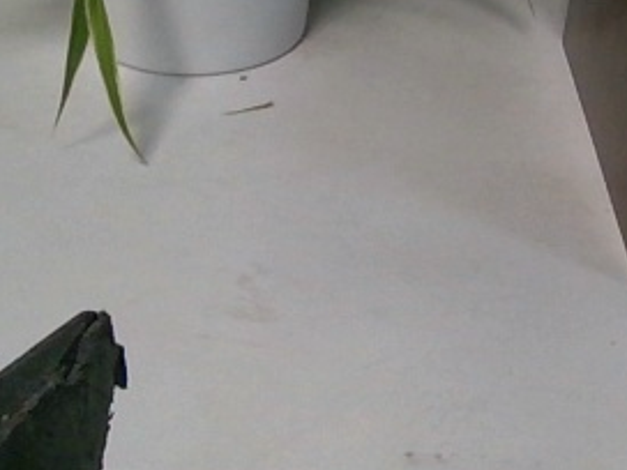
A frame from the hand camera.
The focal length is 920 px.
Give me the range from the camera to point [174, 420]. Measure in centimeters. 35.1cm
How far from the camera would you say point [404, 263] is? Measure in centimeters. 42.4cm
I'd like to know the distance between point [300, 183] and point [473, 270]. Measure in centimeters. 10.7cm
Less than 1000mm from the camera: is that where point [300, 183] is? yes
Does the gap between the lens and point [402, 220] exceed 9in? yes
